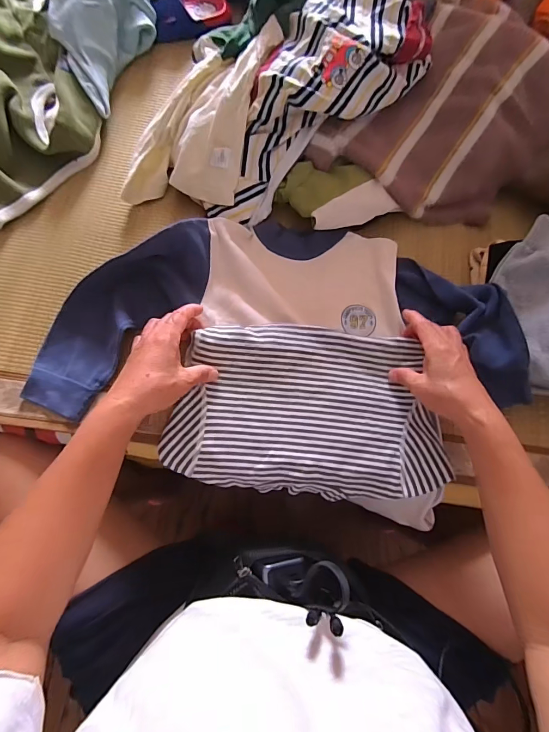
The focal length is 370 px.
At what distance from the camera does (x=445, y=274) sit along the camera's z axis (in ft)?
1.746

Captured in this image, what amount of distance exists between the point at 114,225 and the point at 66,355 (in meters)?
0.197

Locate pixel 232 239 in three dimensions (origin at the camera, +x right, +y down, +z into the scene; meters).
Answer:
(-0.057, -0.174, 0.508)

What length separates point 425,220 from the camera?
21.48 inches

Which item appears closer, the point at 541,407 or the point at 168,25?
the point at 541,407

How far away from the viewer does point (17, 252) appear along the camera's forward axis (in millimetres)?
489

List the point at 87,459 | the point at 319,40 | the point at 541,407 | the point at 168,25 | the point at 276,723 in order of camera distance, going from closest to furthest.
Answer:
the point at 276,723
the point at 87,459
the point at 319,40
the point at 541,407
the point at 168,25

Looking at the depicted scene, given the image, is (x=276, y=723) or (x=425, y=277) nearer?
(x=276, y=723)

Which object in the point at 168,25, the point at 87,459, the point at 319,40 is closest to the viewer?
the point at 87,459

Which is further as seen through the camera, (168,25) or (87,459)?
(168,25)

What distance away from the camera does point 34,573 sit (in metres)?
0.299

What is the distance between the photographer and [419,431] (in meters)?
0.455

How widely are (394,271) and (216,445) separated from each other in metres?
0.334

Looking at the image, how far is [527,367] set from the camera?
1.475 feet

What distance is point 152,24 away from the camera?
0.572m

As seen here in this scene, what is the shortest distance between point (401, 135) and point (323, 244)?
180 mm

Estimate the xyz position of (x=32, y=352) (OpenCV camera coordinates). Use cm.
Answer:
(-30.0, -1.7, 45.8)

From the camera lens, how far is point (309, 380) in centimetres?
47.2

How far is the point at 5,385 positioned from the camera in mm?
440

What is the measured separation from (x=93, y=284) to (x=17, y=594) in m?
0.328

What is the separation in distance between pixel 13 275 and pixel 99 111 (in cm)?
26.7

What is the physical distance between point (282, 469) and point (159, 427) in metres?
0.158

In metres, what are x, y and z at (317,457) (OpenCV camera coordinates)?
(0.052, 0.112, 0.448)
